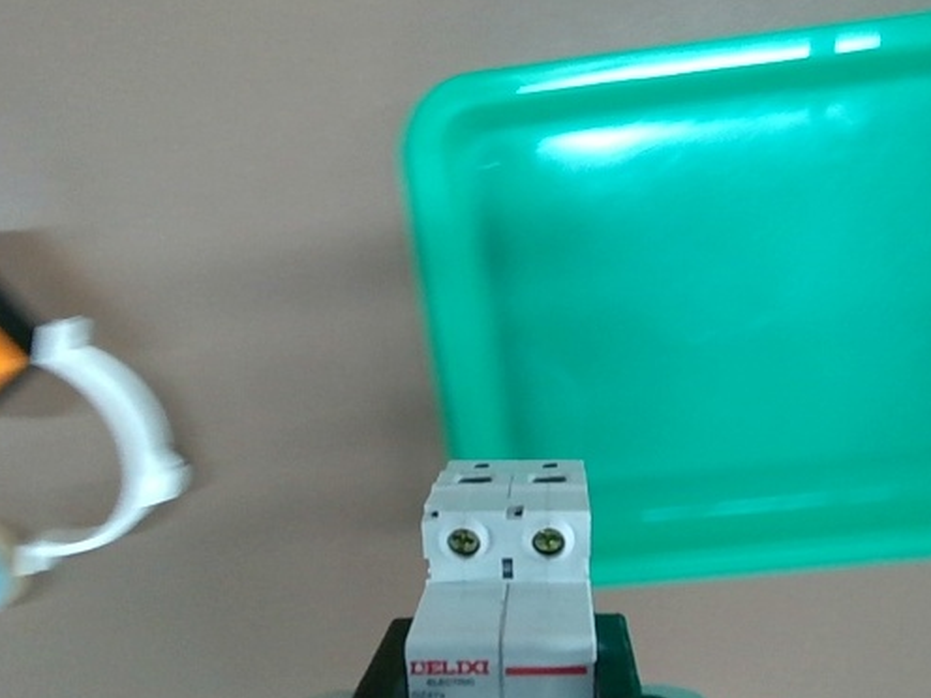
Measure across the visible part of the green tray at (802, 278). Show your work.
Physical size ~ 26.5 cm
Edge pixels: (767, 35), (837, 564)
Apparent size = sqrt((837 - 767)**2 + (564 - 35)**2) = 534 px
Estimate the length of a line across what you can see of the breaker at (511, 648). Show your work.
Physical size ~ 3.6 cm
Edge pixels: (406, 648), (595, 648)
Apparent size = 595 - 406 = 189 px
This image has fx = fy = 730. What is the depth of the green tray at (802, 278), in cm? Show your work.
Depth = focal length * physical size / apparent size = 730 * 26.5 / 534 = 36.2 cm
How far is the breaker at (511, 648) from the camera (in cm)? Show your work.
Depth = focal length * physical size / apparent size = 730 * 3.6 / 189 = 13.9 cm
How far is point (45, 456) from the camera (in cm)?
41.3
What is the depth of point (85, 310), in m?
0.39
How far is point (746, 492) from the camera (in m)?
0.41
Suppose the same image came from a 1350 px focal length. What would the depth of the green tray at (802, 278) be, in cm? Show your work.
Depth = focal length * physical size / apparent size = 1350 * 26.5 / 534 = 67.0 cm
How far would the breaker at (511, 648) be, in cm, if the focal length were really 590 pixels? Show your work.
Depth = focal length * physical size / apparent size = 590 * 3.6 / 189 = 11.2 cm
